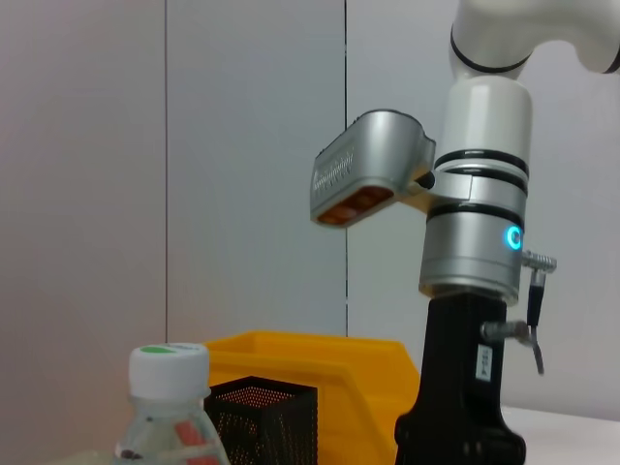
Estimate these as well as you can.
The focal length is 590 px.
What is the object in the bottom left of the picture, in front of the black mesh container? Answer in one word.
Bottle

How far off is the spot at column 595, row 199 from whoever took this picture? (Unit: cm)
About 81.0 centimetres

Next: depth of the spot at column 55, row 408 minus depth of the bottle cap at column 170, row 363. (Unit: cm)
About 29.0 centimetres

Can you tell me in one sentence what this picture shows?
A white, silver and black robot arm with a camera-like device mounted on it stands in front of pale wall panels, with a yellow bin, a black mesh container and a white-capped clear bottle nearby.

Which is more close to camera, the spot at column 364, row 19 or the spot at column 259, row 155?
The spot at column 259, row 155

